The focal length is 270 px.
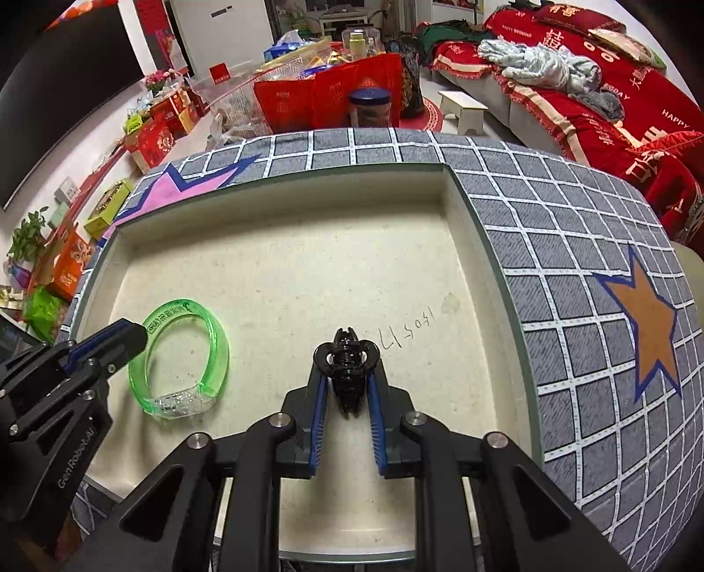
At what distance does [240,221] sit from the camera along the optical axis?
0.189 meters

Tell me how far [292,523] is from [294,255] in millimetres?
158

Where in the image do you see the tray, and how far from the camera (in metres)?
[484, 247], 0.128 metres

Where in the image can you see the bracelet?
[211,335]

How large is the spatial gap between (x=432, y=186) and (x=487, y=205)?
56mm

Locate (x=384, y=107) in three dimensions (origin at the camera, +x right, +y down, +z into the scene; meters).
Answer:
(0.083, -0.405, 0.456)

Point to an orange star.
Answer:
(647, 321)

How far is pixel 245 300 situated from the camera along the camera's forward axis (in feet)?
0.529

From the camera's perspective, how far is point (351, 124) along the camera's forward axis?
51.2 cm

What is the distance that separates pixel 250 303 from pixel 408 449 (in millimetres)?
127

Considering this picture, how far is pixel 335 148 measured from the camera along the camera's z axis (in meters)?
0.241

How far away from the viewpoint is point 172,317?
15.5cm

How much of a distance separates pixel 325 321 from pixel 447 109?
1.642 m

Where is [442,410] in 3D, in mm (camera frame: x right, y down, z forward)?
(48, 54, 119)

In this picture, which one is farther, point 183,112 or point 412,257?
point 183,112

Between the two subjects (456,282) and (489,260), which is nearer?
(489,260)

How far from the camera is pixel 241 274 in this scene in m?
0.172

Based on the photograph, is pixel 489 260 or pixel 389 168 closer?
pixel 489 260

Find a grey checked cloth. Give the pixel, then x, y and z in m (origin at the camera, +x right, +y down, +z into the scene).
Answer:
[572,264], at (0.175, -0.028, 0.152)

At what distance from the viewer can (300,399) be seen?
0.287 ft

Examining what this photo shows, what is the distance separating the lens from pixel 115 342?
108 millimetres
